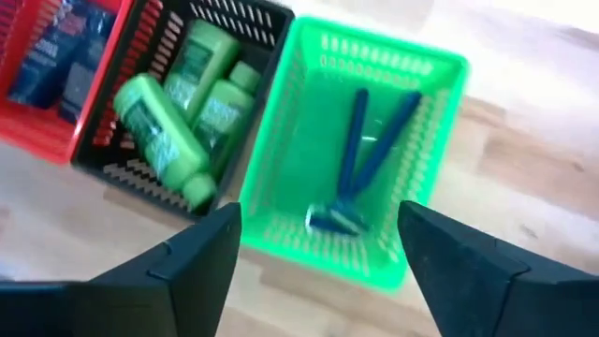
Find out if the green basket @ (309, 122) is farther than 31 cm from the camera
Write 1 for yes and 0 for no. 0
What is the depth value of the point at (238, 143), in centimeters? approximately 20.9 cm
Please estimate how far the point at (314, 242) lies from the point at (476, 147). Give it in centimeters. approximately 14.6 cm
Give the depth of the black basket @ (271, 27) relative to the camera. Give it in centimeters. approximately 21.8 cm
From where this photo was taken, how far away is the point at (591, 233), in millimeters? approximately 227 mm
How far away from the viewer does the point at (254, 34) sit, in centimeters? approximately 23.5 cm
